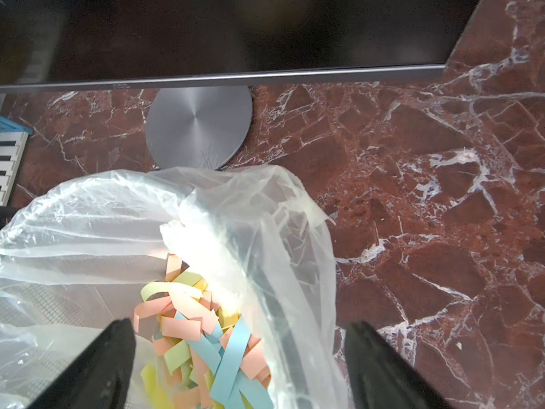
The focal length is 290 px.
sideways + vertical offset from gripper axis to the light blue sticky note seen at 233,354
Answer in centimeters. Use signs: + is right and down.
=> (-0.5, 20.4)
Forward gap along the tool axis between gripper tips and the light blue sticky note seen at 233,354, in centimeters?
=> 12.1
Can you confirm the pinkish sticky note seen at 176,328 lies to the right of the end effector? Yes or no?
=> no
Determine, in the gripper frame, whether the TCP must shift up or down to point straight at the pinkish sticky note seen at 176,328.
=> down
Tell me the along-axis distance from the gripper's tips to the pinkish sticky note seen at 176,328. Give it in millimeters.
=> 154
